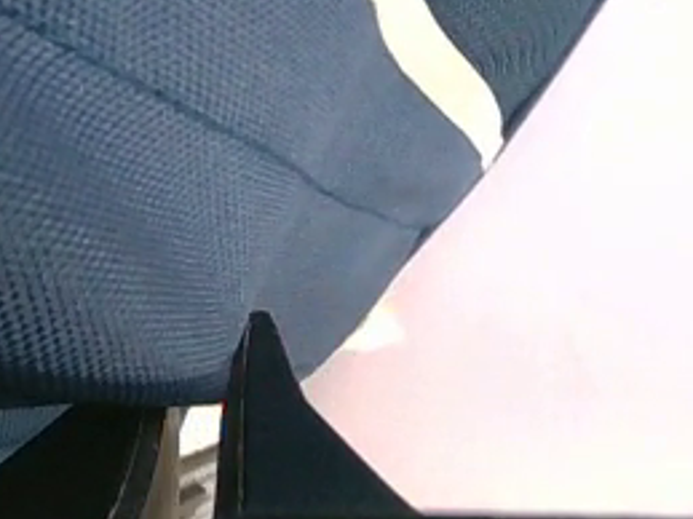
In camera coordinates, point (592, 234) has a depth of 891 millimetres.
In this image, the depth of point (445, 276) is roughly 911 millimetres.
Depth-wise, of point (624, 14) and point (180, 223), the nearer is point (180, 223).
